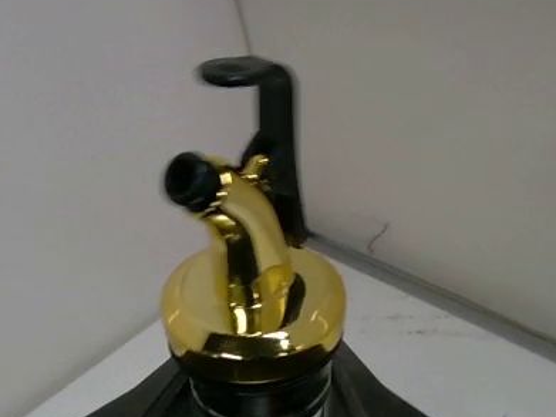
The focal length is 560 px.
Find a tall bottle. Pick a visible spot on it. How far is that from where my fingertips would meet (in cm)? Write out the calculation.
Where the fingertips would meet: at (267, 351), depth ≈ 14.9 cm
Tall bottle: at (253, 303), depth ≈ 10.2 cm
Forward = object depth - fingertip depth = 10.2 - 14.9 = -4.7 cm
Right of the fingertips ≈ -0.1 cm
Down from the fingertips ≈ -1.5 cm
Straight-line distance = √(forward² + right² + down²) = √((-4.7)² + (-0.1)² + (-1.5)²) = 4.9 cm
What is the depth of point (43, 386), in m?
0.47
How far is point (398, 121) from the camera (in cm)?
42.2
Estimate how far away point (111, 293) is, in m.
0.48
